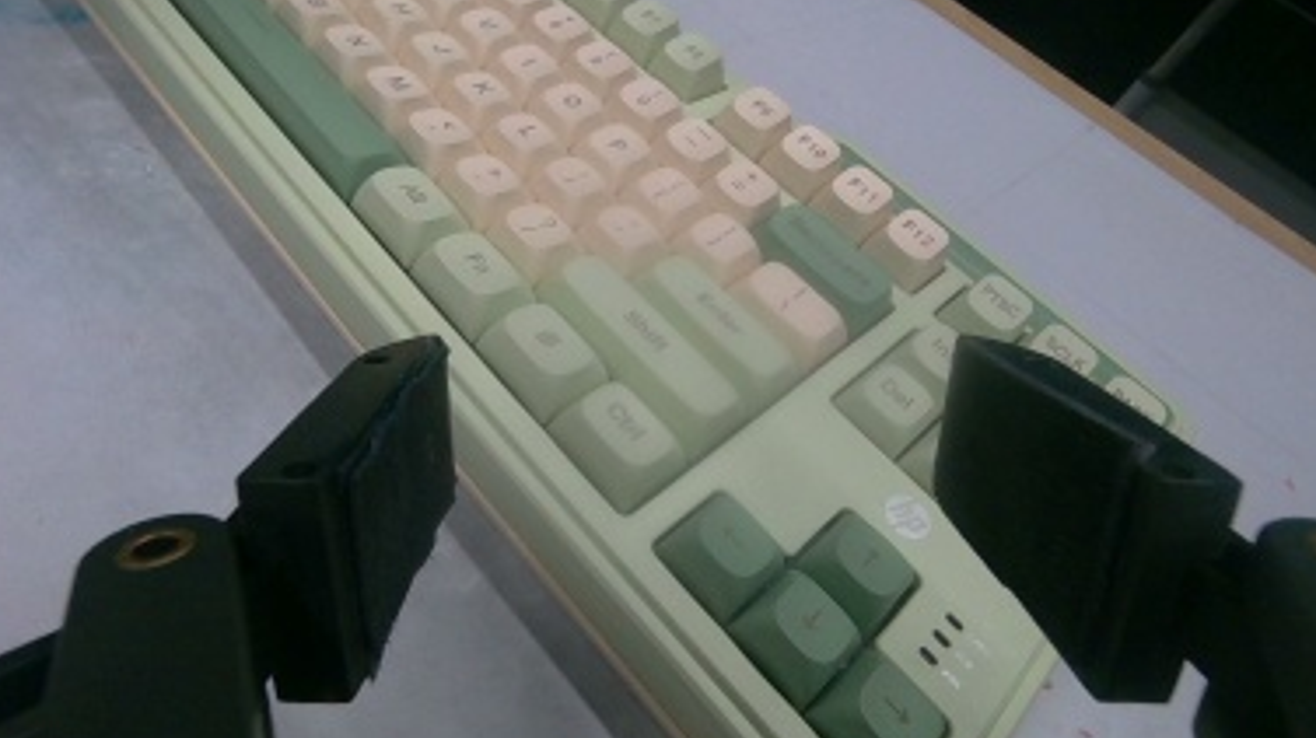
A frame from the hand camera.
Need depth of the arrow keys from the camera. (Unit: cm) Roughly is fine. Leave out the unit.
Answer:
13
